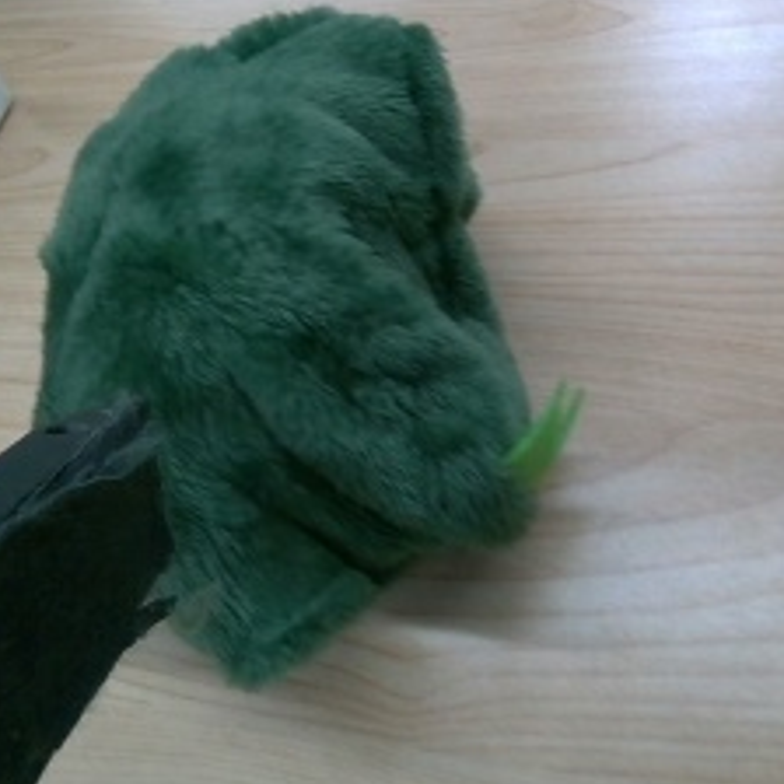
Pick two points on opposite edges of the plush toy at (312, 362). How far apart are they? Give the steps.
Physical size: about 12.0 cm
Opposite edges: (147, 81), (425, 555)
Size in pixels = sqrt((425 - 147)^2 + (555 - 81)^2) = 550 px
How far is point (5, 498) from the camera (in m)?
0.065
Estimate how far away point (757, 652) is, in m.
0.168
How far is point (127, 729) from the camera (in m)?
0.181
